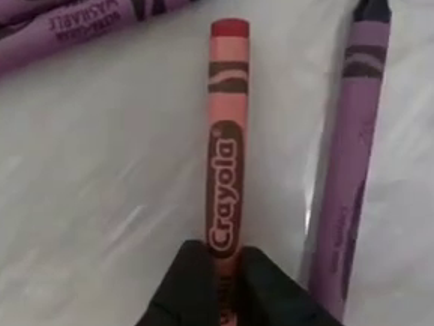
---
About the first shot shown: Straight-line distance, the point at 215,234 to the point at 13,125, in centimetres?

Roughly 5.6 cm in a straight line.

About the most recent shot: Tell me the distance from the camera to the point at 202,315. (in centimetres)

Close to 7.0 cm.

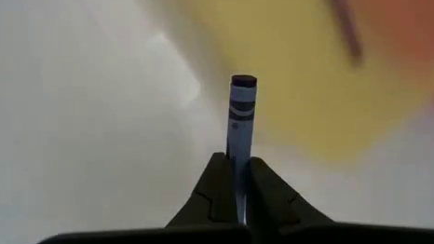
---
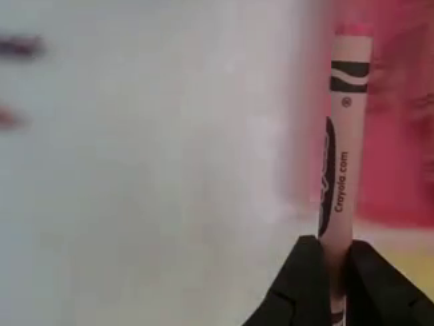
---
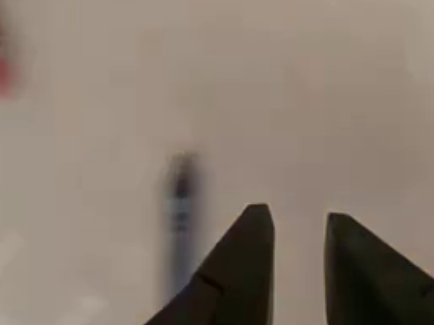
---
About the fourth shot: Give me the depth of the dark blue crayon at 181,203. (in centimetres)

Maybe 20.0 cm.

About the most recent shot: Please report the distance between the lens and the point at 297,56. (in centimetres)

The depth is 18.1 cm.

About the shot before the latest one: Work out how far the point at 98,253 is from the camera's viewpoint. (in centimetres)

The camera is 23.1 cm from the point at 98,253.

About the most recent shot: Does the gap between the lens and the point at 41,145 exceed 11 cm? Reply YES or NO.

YES

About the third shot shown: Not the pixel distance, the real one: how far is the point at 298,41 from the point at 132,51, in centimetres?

It comes to 9.2 cm.

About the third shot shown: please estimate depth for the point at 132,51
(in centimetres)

It's about 24.8 cm away.

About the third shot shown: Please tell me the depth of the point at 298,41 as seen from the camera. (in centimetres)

I'd say 25.1 cm.

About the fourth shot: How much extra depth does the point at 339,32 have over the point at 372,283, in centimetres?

Close to 10.4 cm.

